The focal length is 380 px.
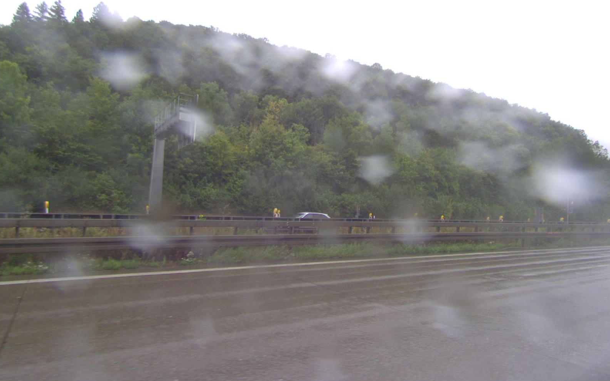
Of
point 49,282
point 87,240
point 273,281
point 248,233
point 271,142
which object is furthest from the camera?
point 271,142

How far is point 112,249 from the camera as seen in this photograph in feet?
29.1

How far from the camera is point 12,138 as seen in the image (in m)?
30.0

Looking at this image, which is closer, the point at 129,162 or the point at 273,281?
the point at 273,281

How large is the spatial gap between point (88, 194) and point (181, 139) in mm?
9782

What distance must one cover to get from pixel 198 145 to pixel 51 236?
29.7 meters

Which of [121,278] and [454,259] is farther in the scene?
[454,259]

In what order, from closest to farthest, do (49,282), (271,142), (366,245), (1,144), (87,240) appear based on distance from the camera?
1. (49,282)
2. (87,240)
3. (366,245)
4. (1,144)
5. (271,142)

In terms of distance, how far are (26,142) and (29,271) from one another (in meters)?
27.6

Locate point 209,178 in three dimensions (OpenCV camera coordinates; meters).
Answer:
(-9.78, -1.15, 38.57)

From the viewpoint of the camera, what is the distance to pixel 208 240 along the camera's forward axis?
10285mm

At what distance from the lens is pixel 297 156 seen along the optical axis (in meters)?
42.8

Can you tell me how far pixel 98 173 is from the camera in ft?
110

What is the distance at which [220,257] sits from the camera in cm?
1022

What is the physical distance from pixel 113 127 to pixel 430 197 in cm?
4043

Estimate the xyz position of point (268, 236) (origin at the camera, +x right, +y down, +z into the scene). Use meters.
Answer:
(-1.18, 1.43, 12.20)

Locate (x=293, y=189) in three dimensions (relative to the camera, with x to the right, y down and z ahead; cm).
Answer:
(-132, -14, 4224)

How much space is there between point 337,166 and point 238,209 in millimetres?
14588

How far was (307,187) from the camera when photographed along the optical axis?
1639 inches

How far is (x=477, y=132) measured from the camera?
65.9 metres

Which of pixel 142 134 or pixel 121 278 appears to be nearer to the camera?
pixel 121 278

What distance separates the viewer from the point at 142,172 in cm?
3338

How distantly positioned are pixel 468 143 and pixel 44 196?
61.8m
